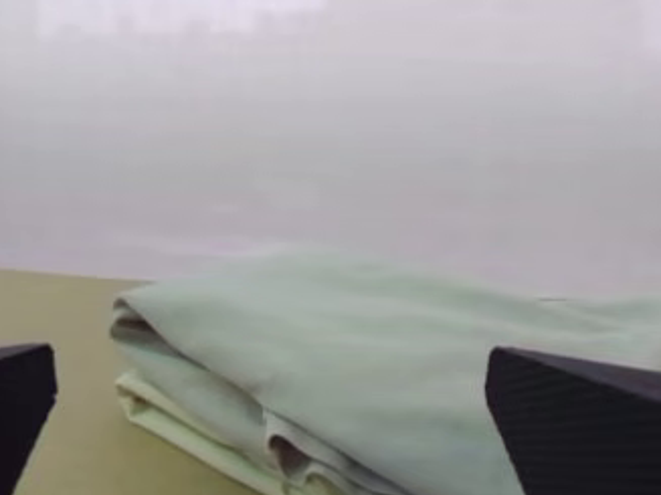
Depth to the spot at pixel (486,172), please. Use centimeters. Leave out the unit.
65.8

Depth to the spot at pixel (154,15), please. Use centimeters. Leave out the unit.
63.0

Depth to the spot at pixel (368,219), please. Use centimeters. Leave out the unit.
67.6

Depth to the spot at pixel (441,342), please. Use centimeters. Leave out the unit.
28.7

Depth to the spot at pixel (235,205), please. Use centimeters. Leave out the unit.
67.8

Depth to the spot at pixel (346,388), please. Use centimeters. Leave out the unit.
27.2

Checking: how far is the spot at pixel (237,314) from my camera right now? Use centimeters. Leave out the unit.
33.5

